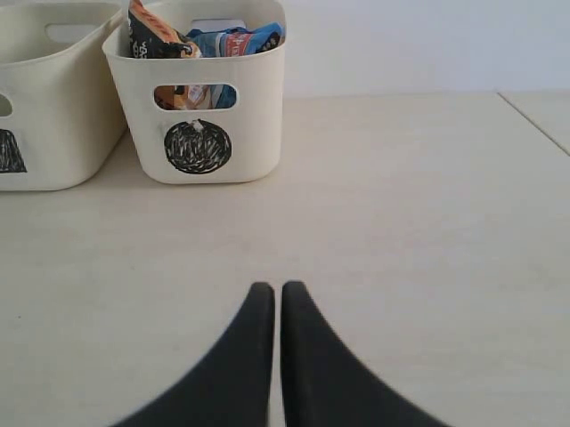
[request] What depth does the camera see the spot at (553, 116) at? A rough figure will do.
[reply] 59 cm
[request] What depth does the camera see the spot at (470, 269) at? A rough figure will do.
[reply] 37 cm
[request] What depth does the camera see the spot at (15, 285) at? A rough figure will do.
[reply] 37 cm
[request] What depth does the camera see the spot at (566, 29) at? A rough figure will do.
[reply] 61 cm
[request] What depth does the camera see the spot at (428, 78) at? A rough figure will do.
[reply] 65 cm
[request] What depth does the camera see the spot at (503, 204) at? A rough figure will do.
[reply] 44 cm
